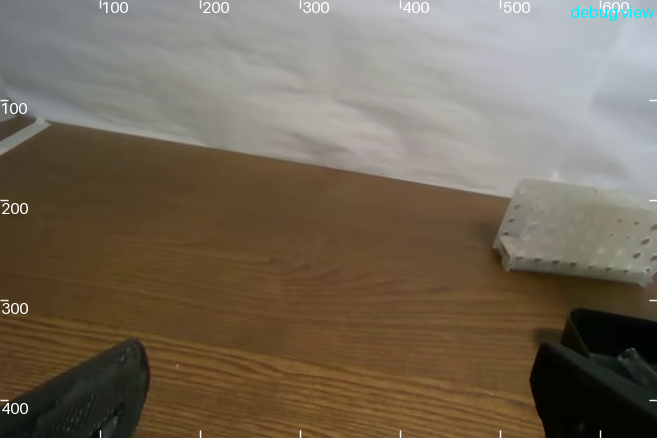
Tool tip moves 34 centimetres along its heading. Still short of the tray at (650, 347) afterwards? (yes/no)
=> No.
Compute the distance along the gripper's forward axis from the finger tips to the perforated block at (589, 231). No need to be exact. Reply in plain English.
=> 34 centimetres along the approach axis.
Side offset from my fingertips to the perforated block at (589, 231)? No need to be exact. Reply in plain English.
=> I'd say 26 centimetres right.
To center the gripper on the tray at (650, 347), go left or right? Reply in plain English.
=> It's right for the tray at (650, 347).
